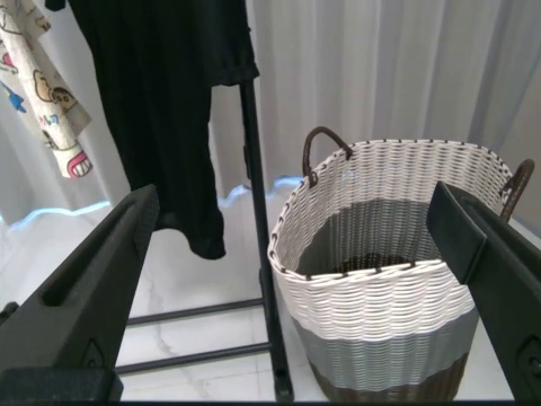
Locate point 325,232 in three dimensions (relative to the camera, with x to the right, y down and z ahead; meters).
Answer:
(0.116, 0.063, 0.782)

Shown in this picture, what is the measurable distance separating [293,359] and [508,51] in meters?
1.122

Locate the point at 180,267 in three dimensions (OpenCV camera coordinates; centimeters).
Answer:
(-27.8, 20.1, 113.2)

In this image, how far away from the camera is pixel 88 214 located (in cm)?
132.6

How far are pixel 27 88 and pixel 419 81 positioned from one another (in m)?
1.087

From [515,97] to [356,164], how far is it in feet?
2.712

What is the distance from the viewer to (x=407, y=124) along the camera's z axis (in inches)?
49.34

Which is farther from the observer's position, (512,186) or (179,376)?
(179,376)

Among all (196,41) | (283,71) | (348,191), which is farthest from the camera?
(283,71)

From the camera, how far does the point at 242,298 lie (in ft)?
3.402

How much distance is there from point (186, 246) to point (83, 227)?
1.320 feet

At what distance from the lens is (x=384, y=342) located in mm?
528

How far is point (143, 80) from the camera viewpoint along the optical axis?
556 mm

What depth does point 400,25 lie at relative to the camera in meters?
1.066

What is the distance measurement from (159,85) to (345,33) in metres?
0.726

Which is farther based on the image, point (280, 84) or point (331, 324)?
point (280, 84)

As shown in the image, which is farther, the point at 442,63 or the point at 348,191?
the point at 442,63

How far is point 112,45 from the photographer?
57.6 centimetres

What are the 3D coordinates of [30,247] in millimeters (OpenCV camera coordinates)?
(-812, 151, 1219)

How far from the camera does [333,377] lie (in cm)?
62.5

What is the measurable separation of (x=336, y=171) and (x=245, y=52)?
0.391 m

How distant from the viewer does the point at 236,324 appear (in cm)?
96.7

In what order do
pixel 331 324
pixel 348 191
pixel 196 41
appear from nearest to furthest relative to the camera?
pixel 196 41
pixel 331 324
pixel 348 191
